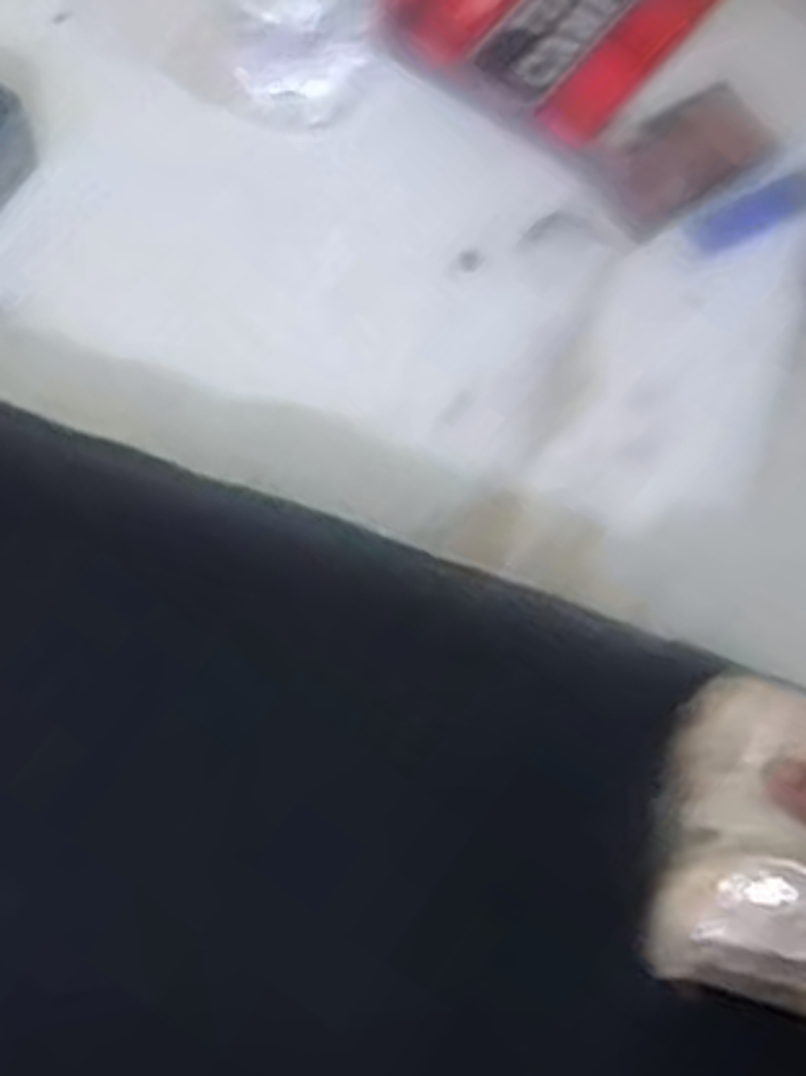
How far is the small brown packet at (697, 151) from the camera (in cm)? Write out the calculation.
Opposite edges: (610, 205), (754, 114)
Physical span: about 9.3 cm
Span in pixels = sqrt((754 - 610)^2 + (205 - 114)^2) = 170 px
Focal length: about 1480 px
Depth = focal length * physical span / span in pixels = 1480 * 9.3 / 170 = 81.0 cm
